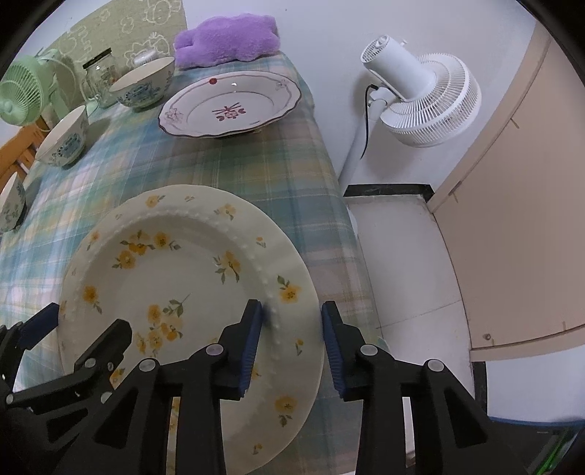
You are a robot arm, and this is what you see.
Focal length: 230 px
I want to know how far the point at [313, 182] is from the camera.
204 mm

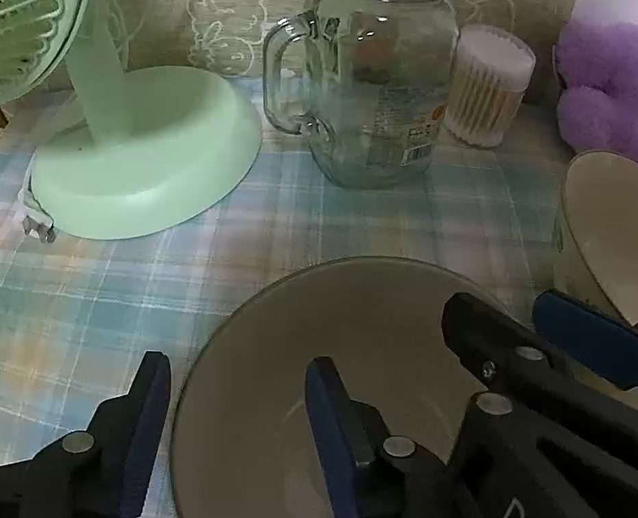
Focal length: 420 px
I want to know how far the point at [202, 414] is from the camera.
117 mm

